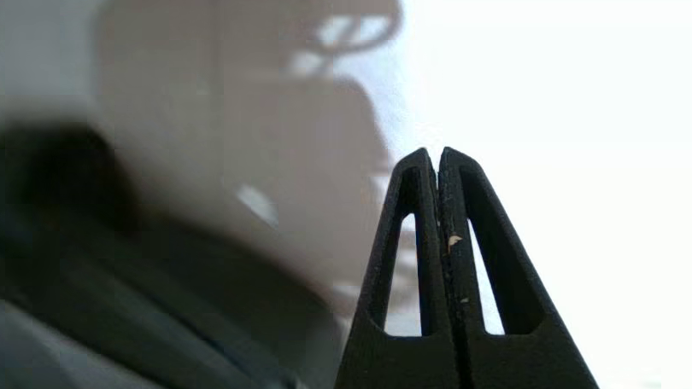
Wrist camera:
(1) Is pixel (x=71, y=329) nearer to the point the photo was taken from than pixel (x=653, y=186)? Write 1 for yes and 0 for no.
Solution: 1
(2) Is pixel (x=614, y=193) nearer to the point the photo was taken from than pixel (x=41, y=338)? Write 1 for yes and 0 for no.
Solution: 0
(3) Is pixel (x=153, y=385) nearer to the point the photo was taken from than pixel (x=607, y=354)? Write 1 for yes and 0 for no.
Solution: 1
